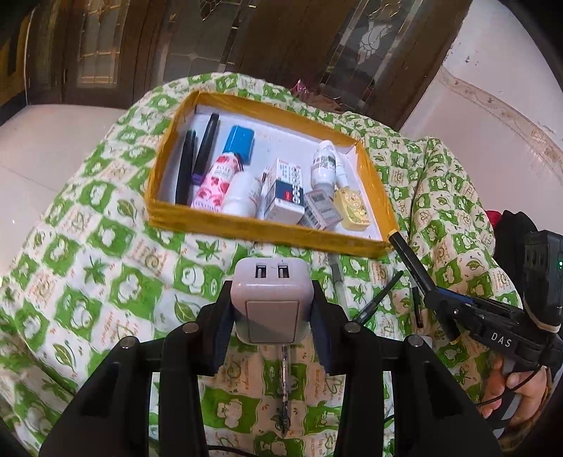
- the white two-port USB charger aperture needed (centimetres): 3.7
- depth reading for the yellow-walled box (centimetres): 20.1
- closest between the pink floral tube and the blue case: pink floral tube
